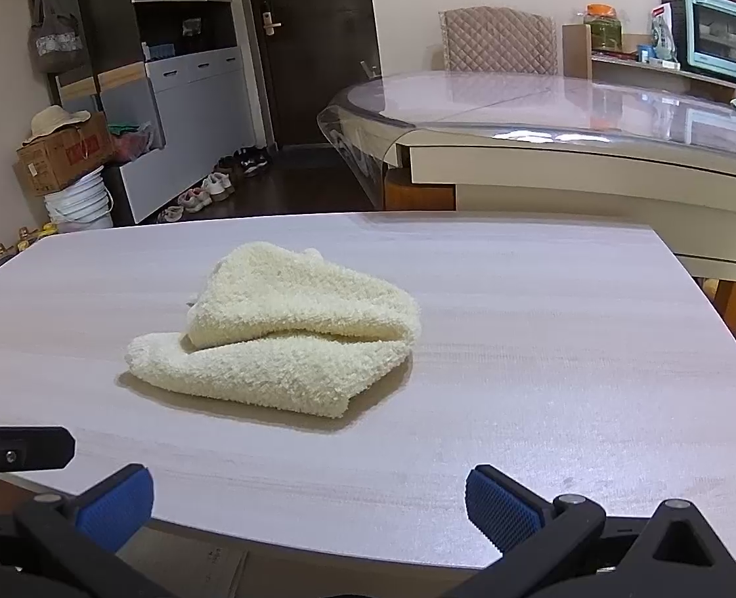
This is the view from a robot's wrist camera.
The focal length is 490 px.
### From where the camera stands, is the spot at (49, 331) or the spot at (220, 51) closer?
the spot at (49, 331)

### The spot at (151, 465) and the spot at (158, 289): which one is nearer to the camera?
the spot at (151, 465)

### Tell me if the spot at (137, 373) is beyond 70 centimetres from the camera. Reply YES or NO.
NO

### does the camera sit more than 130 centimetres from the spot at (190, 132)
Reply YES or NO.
YES

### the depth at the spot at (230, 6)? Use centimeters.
around 304.8 centimetres

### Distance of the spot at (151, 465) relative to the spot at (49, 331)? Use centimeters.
around 22.7 centimetres

